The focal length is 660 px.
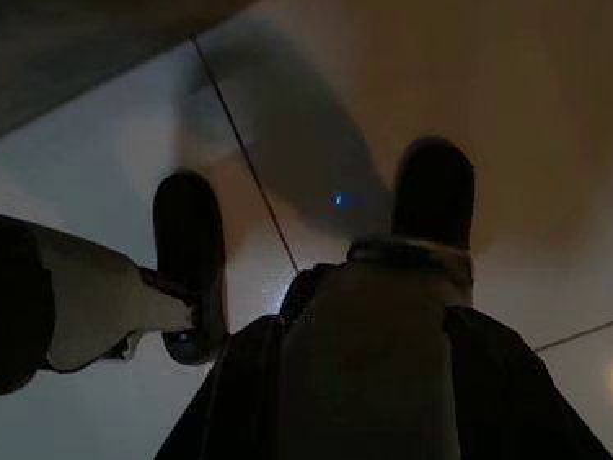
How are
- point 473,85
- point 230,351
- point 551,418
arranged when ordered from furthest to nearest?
point 473,85, point 230,351, point 551,418

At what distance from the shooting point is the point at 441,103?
589mm

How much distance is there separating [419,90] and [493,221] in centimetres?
13.4

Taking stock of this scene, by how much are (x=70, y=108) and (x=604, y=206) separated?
0.502 m

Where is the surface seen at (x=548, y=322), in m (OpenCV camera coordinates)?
(0.222, 0.084, 0.602)

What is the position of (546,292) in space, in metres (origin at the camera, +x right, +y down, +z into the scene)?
(0.219, 0.057, 0.600)

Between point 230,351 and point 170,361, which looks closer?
point 230,351

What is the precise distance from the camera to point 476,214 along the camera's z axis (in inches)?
23.32

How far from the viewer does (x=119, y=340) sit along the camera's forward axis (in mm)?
431

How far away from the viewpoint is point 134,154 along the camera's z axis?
63.9 centimetres

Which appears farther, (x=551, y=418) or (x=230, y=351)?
(x=230, y=351)

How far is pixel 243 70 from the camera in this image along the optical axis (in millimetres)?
609

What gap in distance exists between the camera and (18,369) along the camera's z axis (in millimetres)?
300

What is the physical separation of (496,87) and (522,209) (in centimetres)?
11.1

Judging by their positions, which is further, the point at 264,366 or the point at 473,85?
the point at 473,85

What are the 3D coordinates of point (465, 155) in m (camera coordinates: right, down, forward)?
(0.138, -0.065, 0.573)

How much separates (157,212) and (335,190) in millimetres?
164

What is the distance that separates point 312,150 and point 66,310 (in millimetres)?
314

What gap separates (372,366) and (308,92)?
509mm

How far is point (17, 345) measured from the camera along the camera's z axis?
0.300m

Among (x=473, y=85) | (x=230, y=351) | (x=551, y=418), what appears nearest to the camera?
(x=551, y=418)

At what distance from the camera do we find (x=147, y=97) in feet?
2.064

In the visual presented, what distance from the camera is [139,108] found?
2.078 ft
